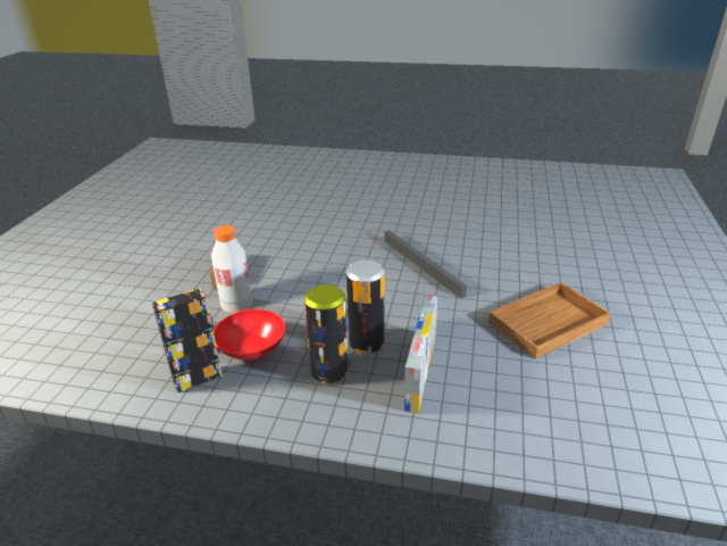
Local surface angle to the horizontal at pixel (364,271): 1 degree
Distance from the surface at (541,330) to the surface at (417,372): 268 millimeters
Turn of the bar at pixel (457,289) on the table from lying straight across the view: 58 degrees
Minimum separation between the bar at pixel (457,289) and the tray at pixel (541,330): 74 millimeters
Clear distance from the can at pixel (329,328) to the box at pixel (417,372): 89 millimeters
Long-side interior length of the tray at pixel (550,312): 147 millimeters
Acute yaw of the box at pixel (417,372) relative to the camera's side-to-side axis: 76 degrees
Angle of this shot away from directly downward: 57 degrees
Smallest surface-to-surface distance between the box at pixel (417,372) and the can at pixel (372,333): 52 millimeters
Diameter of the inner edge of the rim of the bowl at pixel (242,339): 101 millimeters
